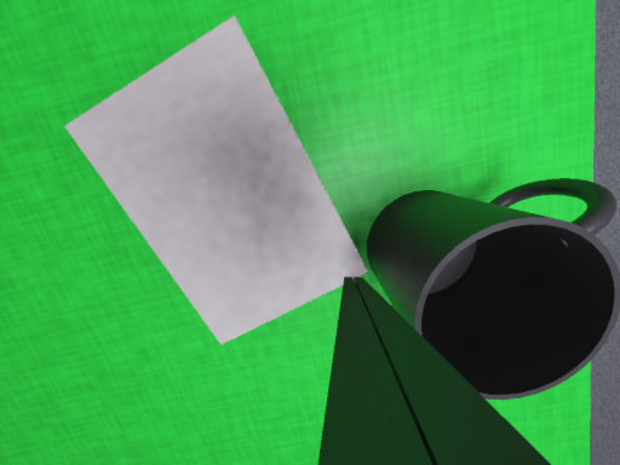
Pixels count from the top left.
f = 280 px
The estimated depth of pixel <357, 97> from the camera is 20 cm.
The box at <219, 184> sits 17 cm from the camera.
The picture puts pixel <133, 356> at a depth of 25 cm.
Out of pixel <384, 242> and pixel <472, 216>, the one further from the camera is pixel <384, 242>.
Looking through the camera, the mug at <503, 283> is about 19 cm away.
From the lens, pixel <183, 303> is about 24 cm away.
